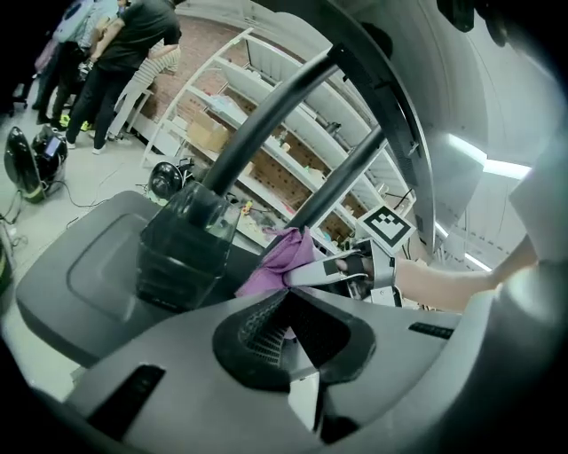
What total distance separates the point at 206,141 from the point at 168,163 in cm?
37.3

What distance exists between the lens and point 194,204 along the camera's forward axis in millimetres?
128

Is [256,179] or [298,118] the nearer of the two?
[298,118]

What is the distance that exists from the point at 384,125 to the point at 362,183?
1.445 m

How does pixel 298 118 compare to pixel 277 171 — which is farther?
pixel 277 171

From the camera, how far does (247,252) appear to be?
286 millimetres

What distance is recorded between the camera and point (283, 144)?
1.215m

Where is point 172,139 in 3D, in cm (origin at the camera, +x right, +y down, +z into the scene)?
(-168.2, -124.0, 142.7)

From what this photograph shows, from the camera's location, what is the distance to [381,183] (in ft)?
4.797

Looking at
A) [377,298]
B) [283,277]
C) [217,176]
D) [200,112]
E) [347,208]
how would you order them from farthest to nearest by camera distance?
[347,208] > [200,112] > [217,176] > [283,277] > [377,298]

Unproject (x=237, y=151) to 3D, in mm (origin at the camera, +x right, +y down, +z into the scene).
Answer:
(-80, -118, 196)

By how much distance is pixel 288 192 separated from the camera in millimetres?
1948

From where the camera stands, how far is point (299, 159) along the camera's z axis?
1787mm

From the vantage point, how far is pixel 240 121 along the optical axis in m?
1.012

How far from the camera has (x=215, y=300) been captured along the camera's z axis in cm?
15.4

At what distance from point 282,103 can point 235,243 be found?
1.376m

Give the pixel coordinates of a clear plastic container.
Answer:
(181, 249)

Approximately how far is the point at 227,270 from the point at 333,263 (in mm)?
170
